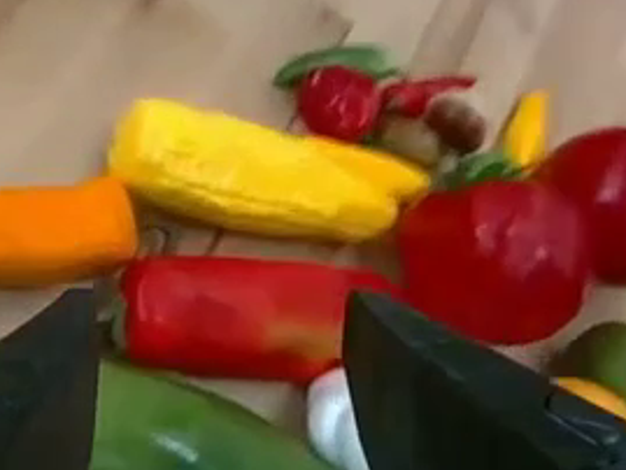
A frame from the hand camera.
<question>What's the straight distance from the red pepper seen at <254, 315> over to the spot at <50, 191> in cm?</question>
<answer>Straight line: 8.1 centimetres.</answer>
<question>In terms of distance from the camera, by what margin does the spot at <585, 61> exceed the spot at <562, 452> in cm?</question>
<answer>It's 36.2 centimetres farther away.</answer>
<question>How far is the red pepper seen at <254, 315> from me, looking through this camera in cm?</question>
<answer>Estimated at 25.8 centimetres.</answer>
